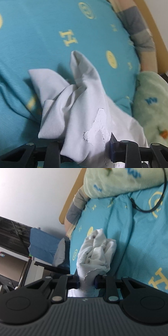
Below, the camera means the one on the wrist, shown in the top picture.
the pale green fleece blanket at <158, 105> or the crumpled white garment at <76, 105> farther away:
The pale green fleece blanket
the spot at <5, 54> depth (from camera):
19.2 centimetres
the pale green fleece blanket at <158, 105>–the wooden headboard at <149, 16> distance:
79.2 centimetres
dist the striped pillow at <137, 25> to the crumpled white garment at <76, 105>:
78.6 centimetres
